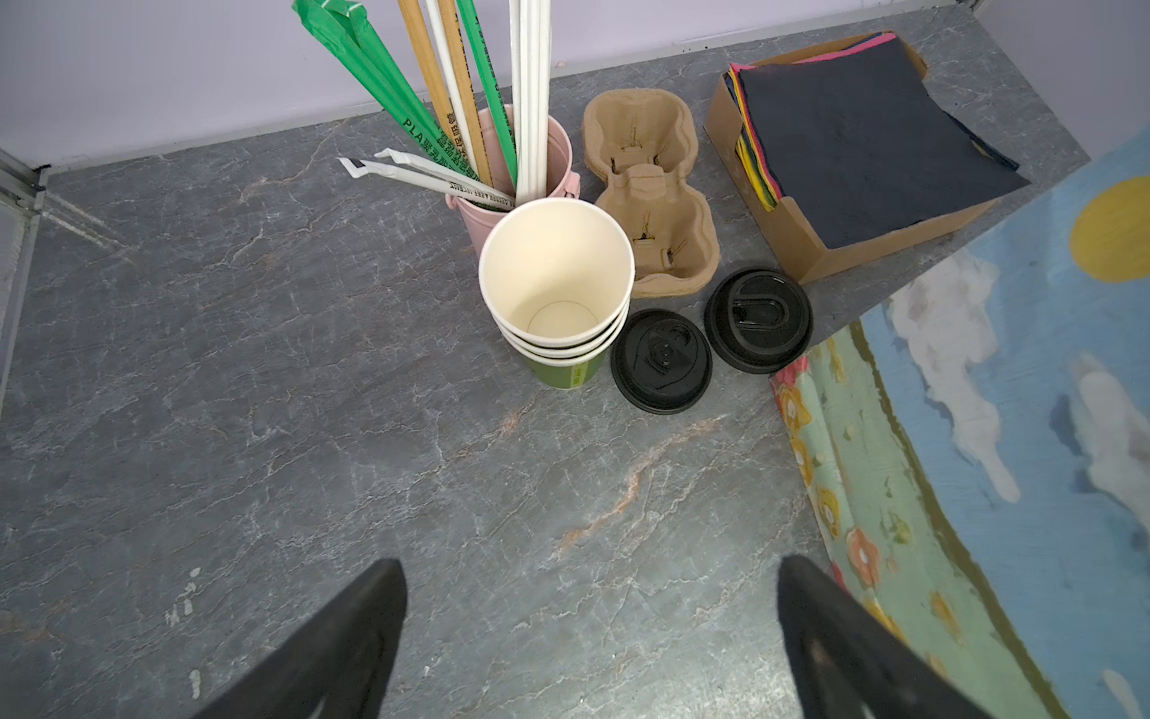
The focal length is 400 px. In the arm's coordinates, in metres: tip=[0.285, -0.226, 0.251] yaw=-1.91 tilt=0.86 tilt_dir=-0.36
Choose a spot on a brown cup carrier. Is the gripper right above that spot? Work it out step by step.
Brown cup carrier: pixel (641, 143)
Spot straight below the gripper: (569, 549)
Gap right in the image ≈ 0.075 m
Gap up in the image ≈ 0.367 m
Image right, in the arm's axes = (cos(yaw), sin(yaw)) = (cos(-1.91), sin(-1.91)) = (-0.333, -0.943)
Image up, in the arm's axes = (-sin(yaw), cos(yaw)) = (0.943, -0.333)
Move = gap right · image right + gap up · image up = 0.075 · (-0.333, -0.943) + 0.367 · (0.943, -0.333) = (0.321, -0.193) m
Target = tip + move = (0.285, -0.226) + (0.321, -0.193) = (0.606, -0.419) m
Distance to move = √(0.321² + (-0.193)²) = 0.375 m
Lined up (within 0.02 m)? 0.375 ≥ 0.02, so no
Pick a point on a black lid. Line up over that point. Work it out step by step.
Black lid: pixel (660, 353)
Spot straight below the gripper: (569, 549)
Gap right in the image ≈ 0.078 m
Gap up in the image ≈ 0.143 m
Image right, in the arm's axes = (cos(yaw), sin(yaw)) = (cos(-1.91), sin(-1.91)) = (-0.333, -0.943)
Image up, in the arm's axes = (-sin(yaw), cos(yaw)) = (0.943, -0.333)
Move = gap right · image right + gap up · image up = 0.078 · (-0.333, -0.943) + 0.143 · (0.943, -0.333) = (0.109, -0.121) m
Target = tip + move = (0.285, -0.226) + (0.109, -0.121) = (0.394, -0.347) m
Distance to move = √(0.109² + (-0.121)²) = 0.163 m
Already lined up (within 0.02 m)? 0.163 ≥ 0.02, so no
